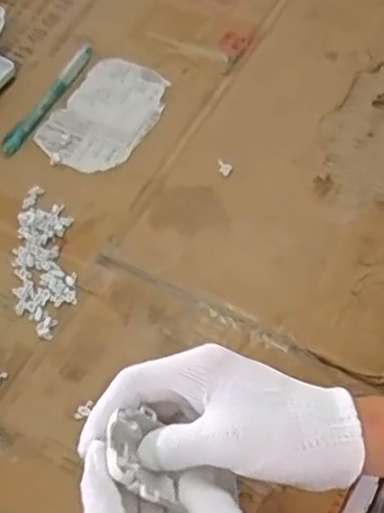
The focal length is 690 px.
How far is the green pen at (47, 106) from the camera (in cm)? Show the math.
Opposite edges: (91, 51), (2, 154)
True span across the line of sight ≈ 11.7 cm
Span in the image = √((91 − 2)² + (154 − 51)²) = 136 px
Distance = focal length × true span ÷ span in the image = 690 × 11.7 ÷ 136 = 59.4 cm
